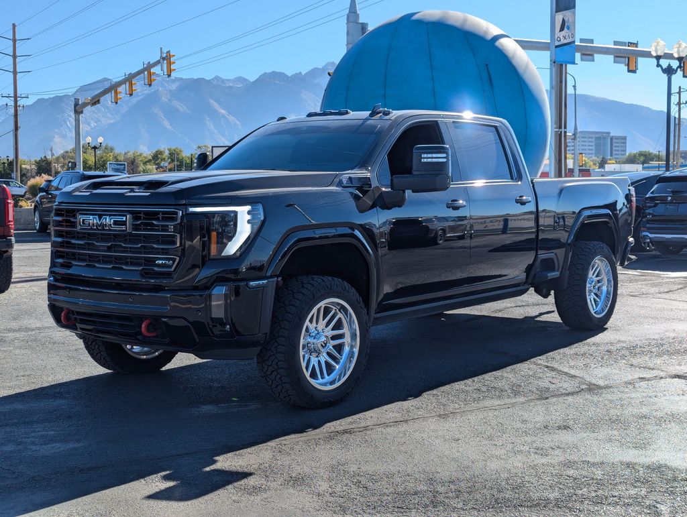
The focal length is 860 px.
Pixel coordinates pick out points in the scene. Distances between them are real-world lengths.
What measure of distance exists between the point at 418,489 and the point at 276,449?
3.33 ft

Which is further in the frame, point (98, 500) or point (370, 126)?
point (370, 126)

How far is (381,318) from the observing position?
6.39m

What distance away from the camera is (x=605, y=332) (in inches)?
340

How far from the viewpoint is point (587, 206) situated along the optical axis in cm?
857

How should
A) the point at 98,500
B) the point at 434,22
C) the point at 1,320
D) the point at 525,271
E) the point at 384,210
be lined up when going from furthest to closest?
1. the point at 434,22
2. the point at 1,320
3. the point at 525,271
4. the point at 384,210
5. the point at 98,500

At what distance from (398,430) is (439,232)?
192cm

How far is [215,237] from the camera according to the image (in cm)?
519

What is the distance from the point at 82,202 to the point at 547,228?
4295 millimetres

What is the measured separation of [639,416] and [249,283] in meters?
2.63

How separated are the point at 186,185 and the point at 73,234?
1009 mm

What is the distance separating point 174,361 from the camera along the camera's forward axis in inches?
292

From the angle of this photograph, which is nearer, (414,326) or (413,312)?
(413,312)

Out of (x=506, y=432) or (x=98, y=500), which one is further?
(x=506, y=432)

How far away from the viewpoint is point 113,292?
543cm

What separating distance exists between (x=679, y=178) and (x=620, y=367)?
31.2ft

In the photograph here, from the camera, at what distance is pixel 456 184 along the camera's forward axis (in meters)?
7.00

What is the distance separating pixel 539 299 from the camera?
36.6 ft

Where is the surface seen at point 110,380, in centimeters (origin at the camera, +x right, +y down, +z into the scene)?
(-181, 95, 667)

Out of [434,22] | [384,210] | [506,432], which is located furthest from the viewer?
[434,22]

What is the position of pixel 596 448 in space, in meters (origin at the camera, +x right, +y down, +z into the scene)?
(1.43, 1.07, 4.86)

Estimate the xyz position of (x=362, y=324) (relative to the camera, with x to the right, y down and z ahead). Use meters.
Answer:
(0.13, 0.46, 5.96)

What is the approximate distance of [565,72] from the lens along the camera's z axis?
28109mm
